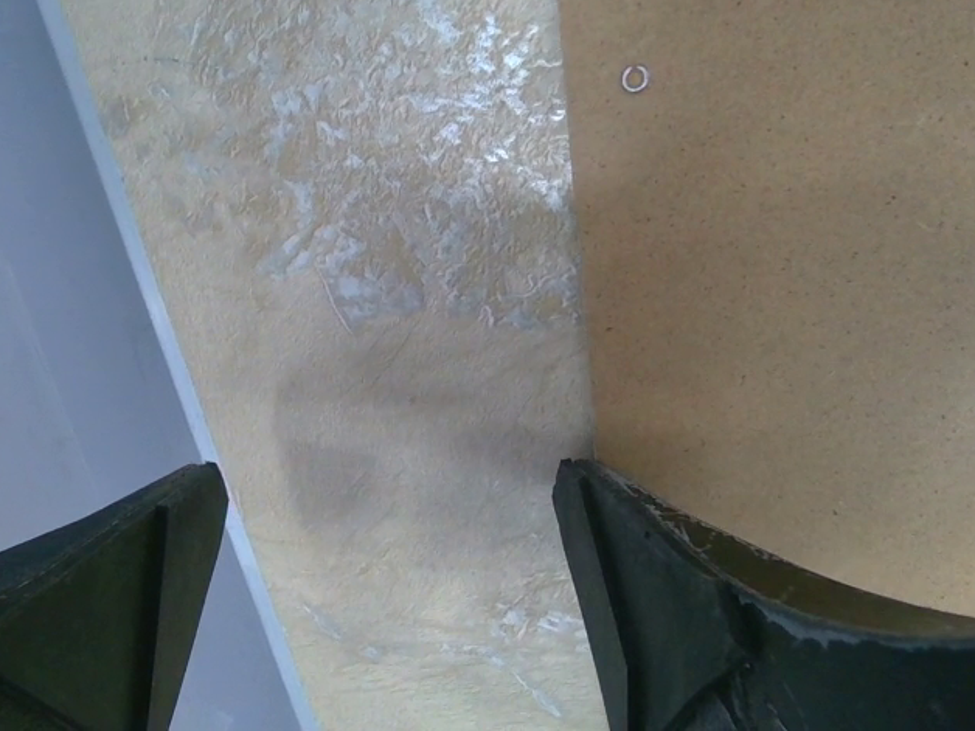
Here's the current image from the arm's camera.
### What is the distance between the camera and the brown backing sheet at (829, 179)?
The camera is separated from the brown backing sheet by 11.8 cm.

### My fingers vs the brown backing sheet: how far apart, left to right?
For the fingers to line up with the brown backing sheet, the hand should shift 7.9 cm to the right.

